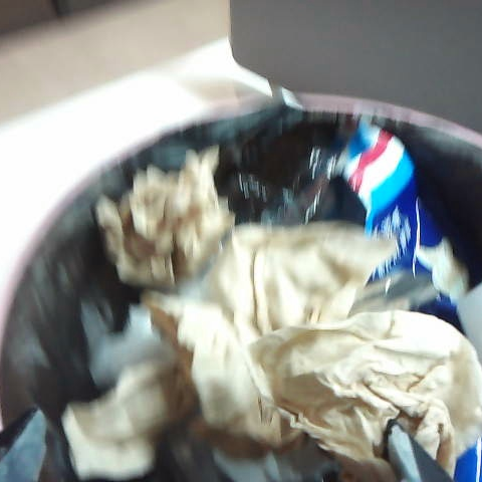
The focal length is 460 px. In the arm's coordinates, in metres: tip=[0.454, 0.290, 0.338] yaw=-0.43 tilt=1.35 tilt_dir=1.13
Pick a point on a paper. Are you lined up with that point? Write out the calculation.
Paper: at (370, 377)
Going straight down, the gripper lands: below the picture
Offset right in the picture ≈ 0.040 m
Offset up in the picture ≈ 0.021 m
Picture right, in the arm's axes = (cos(yaw), sin(yaw)) = (cos(-0.43), sin(-0.43)) = (0.909, -0.417)
Picture up, in the arm's axes = (-sin(yaw), cos(yaw)) = (0.417, 0.909)
Move = offset right * picture right + offset up * picture up = 0.040 * (0.909, -0.417) + 0.021 * (0.417, 0.909) = (0.045, 0.002) m
Goal = tip + move = (0.454, 0.290) + (0.045, 0.002) = (0.499, 0.292) m
Length of the move = sqrt(0.045^2 + 0.002^2) = 0.045 m
Lined up (within 0.02 m)? 0.045 >= 0.02, so no
